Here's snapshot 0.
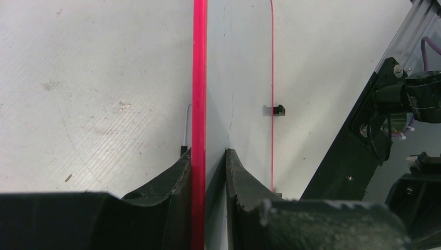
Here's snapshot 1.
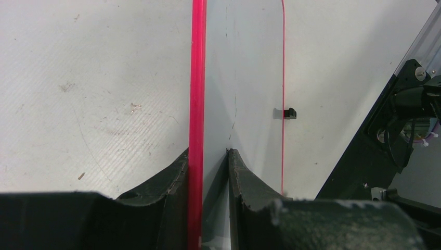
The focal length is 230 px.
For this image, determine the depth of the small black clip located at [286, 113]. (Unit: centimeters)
38.5 cm
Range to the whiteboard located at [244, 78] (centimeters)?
17.6 cm
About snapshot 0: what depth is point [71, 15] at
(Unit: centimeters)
31.1 cm
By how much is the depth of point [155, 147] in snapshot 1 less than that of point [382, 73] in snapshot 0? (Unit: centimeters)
13.5 cm
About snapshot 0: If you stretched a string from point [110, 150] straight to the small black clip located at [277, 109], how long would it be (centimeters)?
27.0 cm
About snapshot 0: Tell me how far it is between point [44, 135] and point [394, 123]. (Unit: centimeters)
66.3 cm
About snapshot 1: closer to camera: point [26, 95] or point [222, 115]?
point [222, 115]
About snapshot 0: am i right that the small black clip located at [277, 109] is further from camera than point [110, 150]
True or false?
true
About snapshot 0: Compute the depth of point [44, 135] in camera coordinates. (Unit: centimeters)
30.1 cm
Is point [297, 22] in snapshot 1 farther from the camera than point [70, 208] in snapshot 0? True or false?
true
